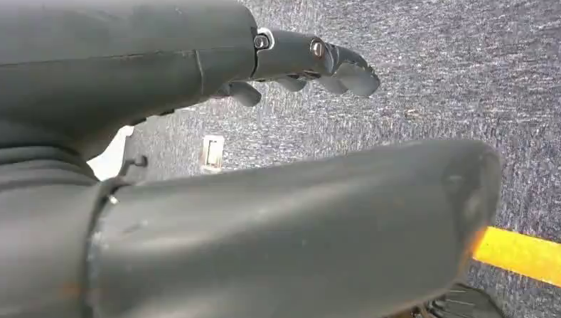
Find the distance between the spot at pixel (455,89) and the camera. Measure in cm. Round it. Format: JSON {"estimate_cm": 32}
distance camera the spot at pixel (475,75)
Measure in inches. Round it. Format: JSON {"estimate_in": 12}
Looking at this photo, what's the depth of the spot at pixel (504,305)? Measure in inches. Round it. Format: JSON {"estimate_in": 11}
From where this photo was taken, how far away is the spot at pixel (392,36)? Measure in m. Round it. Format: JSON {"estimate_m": 0.37}
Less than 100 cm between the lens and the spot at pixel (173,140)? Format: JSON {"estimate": true}
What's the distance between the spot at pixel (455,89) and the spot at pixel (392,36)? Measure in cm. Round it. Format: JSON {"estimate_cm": 10}
